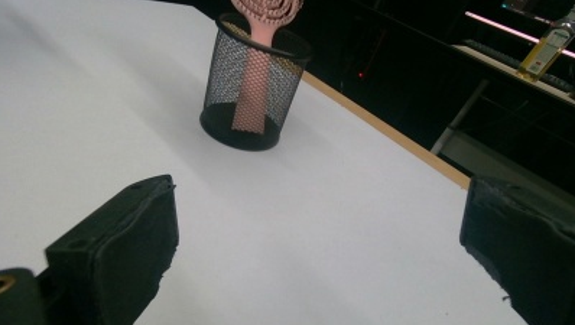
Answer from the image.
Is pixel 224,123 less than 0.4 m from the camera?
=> yes
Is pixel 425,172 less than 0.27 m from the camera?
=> no
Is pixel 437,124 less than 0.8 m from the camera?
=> no
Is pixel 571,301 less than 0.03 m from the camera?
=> no
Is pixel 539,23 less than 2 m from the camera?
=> yes
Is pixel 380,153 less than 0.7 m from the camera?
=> yes
